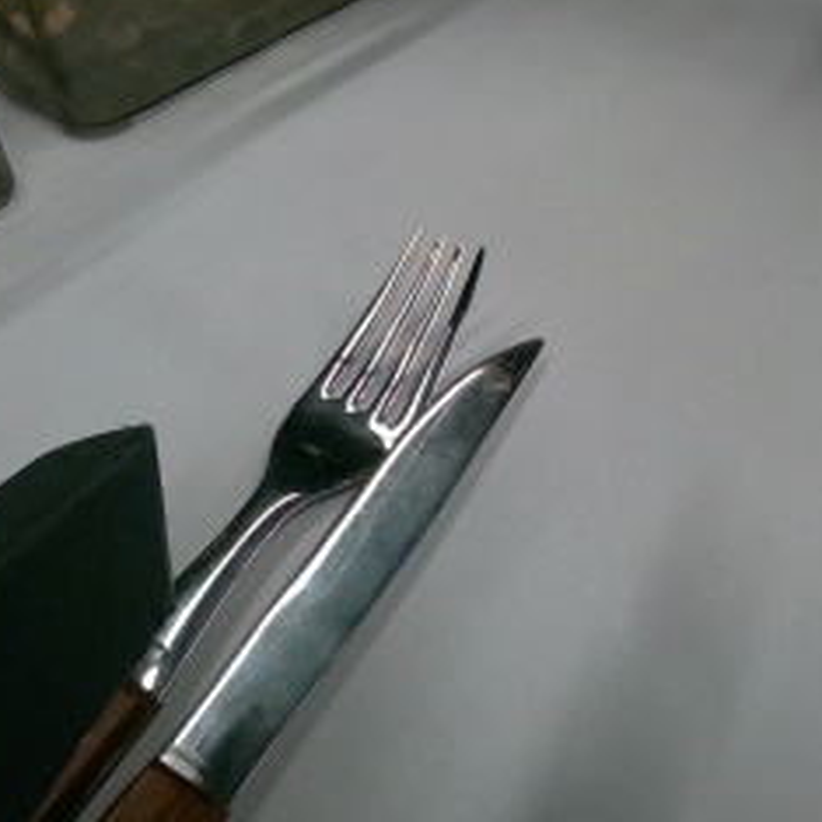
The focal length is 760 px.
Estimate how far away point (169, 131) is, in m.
0.212
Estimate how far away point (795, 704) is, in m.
0.129
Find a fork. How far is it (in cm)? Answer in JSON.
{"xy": [358, 411], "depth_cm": 15.6}
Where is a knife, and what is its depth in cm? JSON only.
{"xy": [183, 788], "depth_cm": 10.6}
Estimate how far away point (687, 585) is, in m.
0.141
